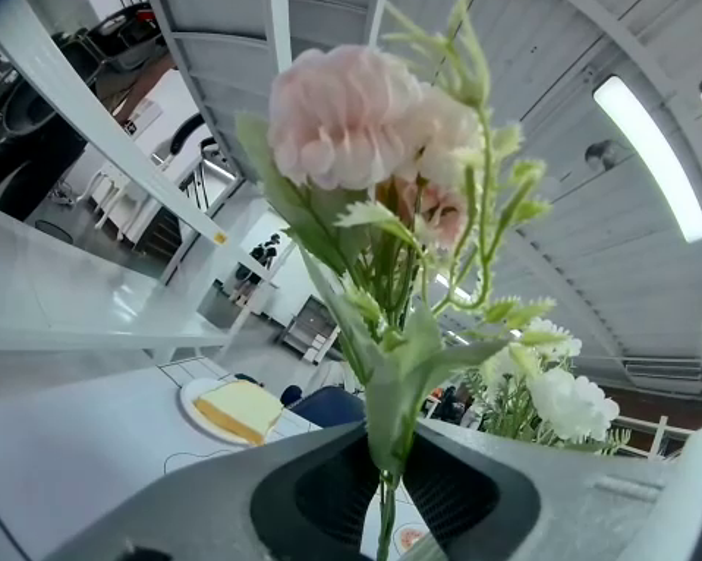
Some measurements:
- How much farther into the scene does pixel [579, 331] lie than pixel [311, 453], in cm?
- 211.3 centimeters.
- How much farther into the scene does pixel [563, 286] lie than pixel [386, 151], in cm?
- 192.7 centimeters.
- Depth of pixel [397, 176] from the viewer, in cm?
- 9.0 centimeters.
- From this vantage point, how far off is pixel [402, 131], in cm?
- 8.2 centimeters.
- How far away from the viewer does pixel [334, 183] sit, in cm?
- 8.9 centimeters.
